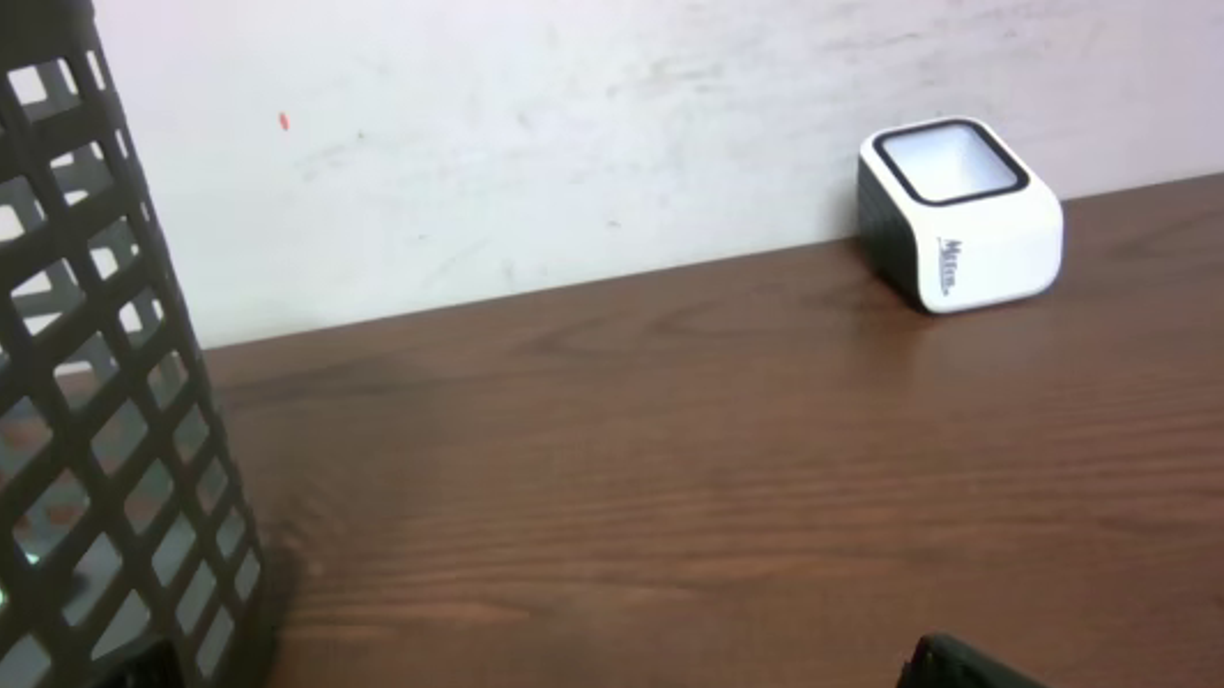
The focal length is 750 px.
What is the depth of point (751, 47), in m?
0.519
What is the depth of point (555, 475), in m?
0.401
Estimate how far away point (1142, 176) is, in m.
0.559
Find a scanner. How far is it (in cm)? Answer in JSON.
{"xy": [960, 217], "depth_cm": 43.9}
